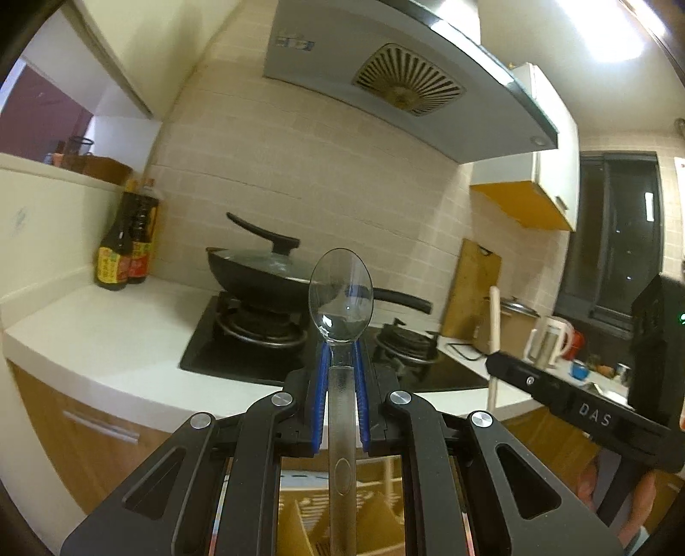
[request] i need the depth for the lidded wok at pixel column 257, row 273
I need it in inches. Format: JSON
[reply] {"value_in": 17.3}
[request] What is the Euclidean distance between the black hob at pixel column 257, row 355 and the cutting board at pixel column 475, row 291 (inches)? Format: JSON
[reply] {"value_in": 41.1}
[request] Let me know whether the point at column 145, row 192 is farther from the camera than 10 inches. Format: JSON
[reply] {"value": true}
[request] I want to know how far the black hob at pixel column 257, row 355 is from the camera. I need it in inches. Format: JSON
[reply] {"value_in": 17.8}
[request] State how much farther from the camera the kettle at pixel column 550, row 342 is than the range hood at pixel column 385, row 81. I need it in inches. Format: JSON
[reply] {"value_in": 8.6}
[request] From where the camera stands, is the point at column 156, row 153 or the cutting board at pixel column 475, row 291 closer? Format: JSON
[reply] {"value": "point at column 156, row 153"}
[request] Give an estimate of the distance between the range hood at pixel column 385, row 81 and the lidded wok at pixel column 257, row 273. I need it in inches. Format: JSON
[reply] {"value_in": 27.2}
